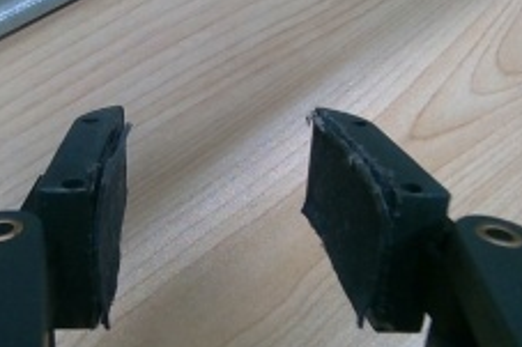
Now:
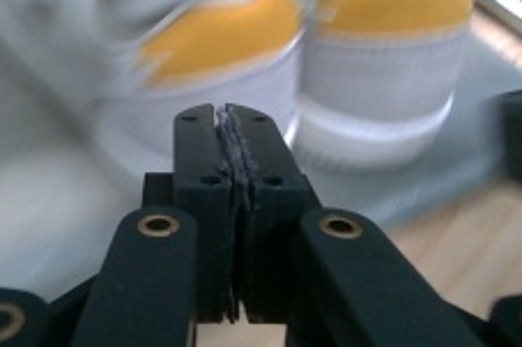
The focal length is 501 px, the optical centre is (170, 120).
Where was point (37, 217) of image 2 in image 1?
out of view
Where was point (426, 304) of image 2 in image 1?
on the gripper
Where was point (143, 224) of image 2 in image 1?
on the gripper
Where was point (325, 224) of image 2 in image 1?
on the gripper
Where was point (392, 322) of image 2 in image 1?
on the gripper
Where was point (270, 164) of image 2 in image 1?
on the gripper
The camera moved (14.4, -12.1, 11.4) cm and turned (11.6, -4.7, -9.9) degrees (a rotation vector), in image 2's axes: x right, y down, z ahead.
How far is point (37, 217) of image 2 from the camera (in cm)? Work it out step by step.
In image 1: out of view, so can't triangulate
Depth by eye ≈ 15.5 cm
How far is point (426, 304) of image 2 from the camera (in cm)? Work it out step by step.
In image 1: it moves with the camera, so can't triangulate
Depth by eye ≈ 5.6 cm
